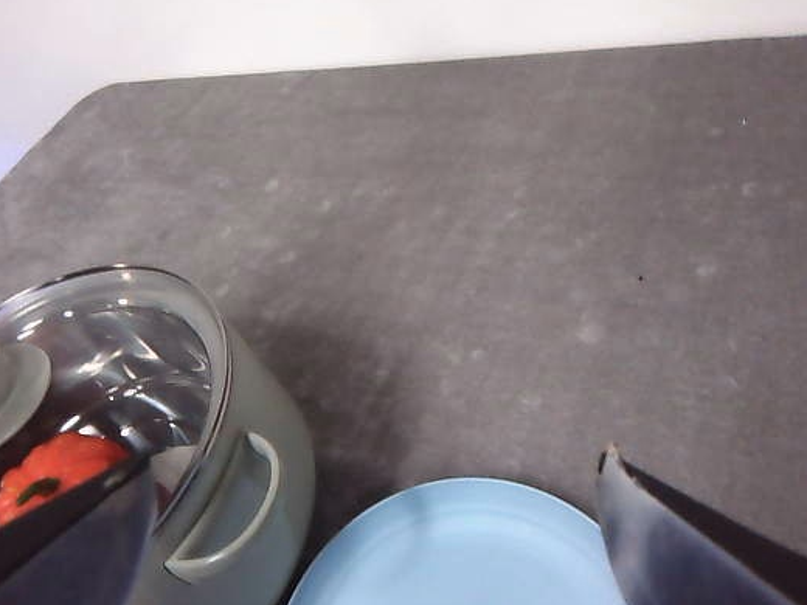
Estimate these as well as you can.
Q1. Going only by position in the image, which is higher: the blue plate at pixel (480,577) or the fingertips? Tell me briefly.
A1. In the image, the fingertips appear higher than the blue plate at pixel (480,577).

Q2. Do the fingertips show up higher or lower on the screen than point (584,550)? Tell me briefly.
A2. In the photo, the fingertips appear higher than point (584,550).

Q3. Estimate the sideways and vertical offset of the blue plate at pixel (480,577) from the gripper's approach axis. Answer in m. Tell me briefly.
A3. Move 0.057 m to the right and 0.190 m down.

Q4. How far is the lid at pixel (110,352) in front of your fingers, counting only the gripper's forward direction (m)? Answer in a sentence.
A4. For the fingertips to be even with the lid at pixel (110,352), the arm must advance 0.304 m.

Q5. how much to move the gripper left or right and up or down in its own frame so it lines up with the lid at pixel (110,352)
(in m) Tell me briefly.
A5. Move 0.171 m to the left and 0.102 m down.

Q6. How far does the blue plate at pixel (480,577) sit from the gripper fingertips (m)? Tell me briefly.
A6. Distance from the fingertips to the blue plate: 0.278 m.

